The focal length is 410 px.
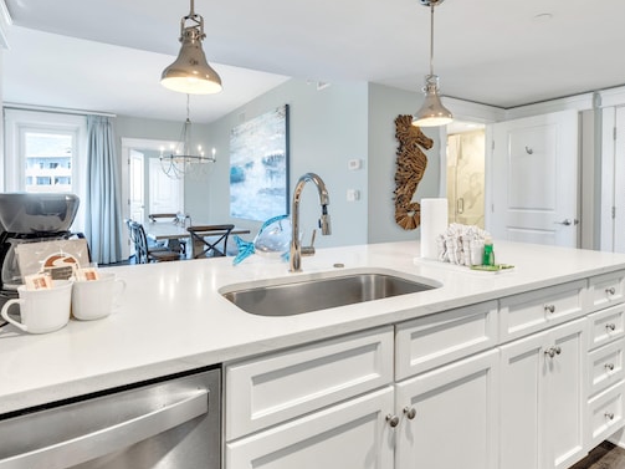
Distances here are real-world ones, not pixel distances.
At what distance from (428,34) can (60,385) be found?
109 inches

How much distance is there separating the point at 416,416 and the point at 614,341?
4.06 feet

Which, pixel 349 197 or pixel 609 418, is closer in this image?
pixel 609 418

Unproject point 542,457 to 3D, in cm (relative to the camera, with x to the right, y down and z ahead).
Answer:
(83, 80, 146)

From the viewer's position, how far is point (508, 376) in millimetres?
1336

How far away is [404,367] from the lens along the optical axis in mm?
1077

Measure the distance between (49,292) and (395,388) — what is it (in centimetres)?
82

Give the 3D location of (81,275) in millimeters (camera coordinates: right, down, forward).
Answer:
(-507, 91, 926)

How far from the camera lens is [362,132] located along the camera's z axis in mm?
3754

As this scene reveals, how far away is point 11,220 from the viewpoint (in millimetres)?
943

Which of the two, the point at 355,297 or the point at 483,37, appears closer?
the point at 355,297

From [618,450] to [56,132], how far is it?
7475mm

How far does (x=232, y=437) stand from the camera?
2.69ft

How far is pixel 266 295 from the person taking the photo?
1464 mm

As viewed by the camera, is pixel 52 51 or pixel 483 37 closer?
pixel 483 37

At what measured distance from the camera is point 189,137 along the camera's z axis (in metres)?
7.50

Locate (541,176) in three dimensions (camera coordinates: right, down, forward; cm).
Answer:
(232, -59, 414)

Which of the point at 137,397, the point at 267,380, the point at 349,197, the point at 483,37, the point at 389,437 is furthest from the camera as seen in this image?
the point at 349,197

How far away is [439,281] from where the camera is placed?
1.41 m

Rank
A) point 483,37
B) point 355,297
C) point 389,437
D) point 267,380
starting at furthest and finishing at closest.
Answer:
point 483,37
point 355,297
point 389,437
point 267,380

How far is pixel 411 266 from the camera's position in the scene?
1.68m

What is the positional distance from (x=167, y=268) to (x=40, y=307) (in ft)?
2.61

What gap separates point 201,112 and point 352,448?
6.50 metres
